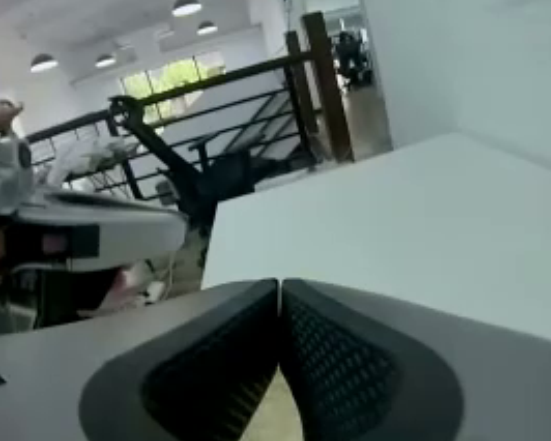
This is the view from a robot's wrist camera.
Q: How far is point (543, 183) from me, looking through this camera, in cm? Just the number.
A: 40.5
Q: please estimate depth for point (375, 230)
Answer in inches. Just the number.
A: 18.9
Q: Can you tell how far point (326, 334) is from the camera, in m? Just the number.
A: 0.090
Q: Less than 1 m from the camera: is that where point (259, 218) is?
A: yes
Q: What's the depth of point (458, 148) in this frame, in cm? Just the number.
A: 60.7
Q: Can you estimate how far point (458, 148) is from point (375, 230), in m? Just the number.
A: 0.321
